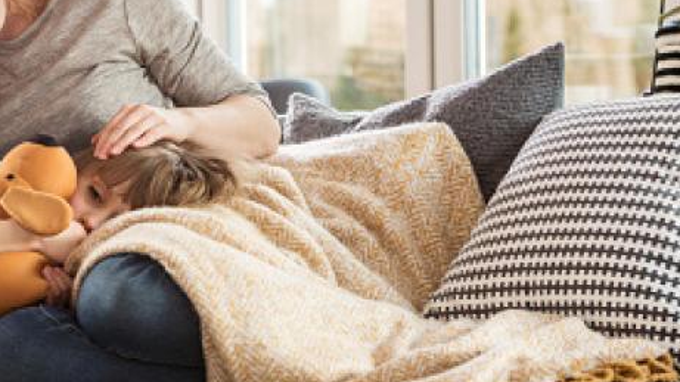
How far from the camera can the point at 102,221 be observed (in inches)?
92.2

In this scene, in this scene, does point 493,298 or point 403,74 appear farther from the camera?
point 403,74

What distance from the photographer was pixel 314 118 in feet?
9.15

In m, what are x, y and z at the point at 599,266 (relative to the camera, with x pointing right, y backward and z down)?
(0.32, -2.18, 0.09)

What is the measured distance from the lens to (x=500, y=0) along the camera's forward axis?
3.89 metres

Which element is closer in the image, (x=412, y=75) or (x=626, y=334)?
(x=626, y=334)

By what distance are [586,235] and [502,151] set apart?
0.38 m

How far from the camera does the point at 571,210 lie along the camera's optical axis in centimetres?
224

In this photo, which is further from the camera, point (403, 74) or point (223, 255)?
point (403, 74)

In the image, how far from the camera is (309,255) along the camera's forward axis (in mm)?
2300

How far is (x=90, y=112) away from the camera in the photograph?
8.32 feet

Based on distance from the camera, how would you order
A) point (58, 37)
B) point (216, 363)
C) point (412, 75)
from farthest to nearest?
1. point (412, 75)
2. point (58, 37)
3. point (216, 363)

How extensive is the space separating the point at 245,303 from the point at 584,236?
18.1 inches

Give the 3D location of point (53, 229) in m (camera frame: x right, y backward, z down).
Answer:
(-0.37, -2.22, 0.05)

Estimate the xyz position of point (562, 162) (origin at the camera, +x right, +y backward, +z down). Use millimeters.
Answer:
(295, -2316, -37)

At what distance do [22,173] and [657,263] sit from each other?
2.69ft

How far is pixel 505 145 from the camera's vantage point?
8.40 feet

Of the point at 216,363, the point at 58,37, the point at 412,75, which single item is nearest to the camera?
the point at 216,363

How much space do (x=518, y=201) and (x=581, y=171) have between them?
0.32ft

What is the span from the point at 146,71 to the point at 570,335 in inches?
35.4

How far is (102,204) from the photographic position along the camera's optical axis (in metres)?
2.35

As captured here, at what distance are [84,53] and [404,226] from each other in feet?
1.81

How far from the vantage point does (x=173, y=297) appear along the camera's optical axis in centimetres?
202
